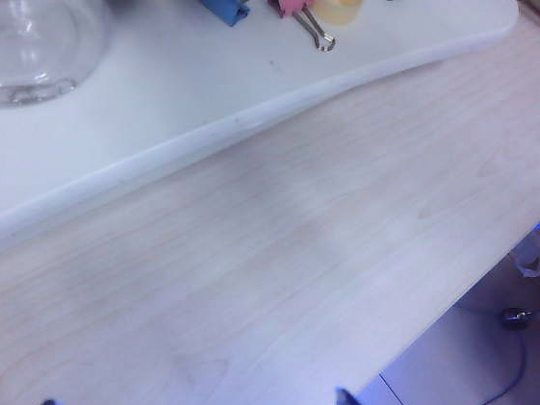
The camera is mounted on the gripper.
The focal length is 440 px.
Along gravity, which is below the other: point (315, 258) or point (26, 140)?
Point (315, 258).
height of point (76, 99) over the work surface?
Approximately 57 mm.
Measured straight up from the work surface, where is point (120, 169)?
Approximately 54 mm.
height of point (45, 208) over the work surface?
Approximately 52 mm.
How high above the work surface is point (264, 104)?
Approximately 56 mm.
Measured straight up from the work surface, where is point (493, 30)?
Approximately 58 mm.
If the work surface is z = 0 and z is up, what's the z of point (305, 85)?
Approximately 57 mm.
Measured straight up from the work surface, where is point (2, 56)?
Approximately 58 mm.
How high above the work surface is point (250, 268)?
Approximately 0 mm.
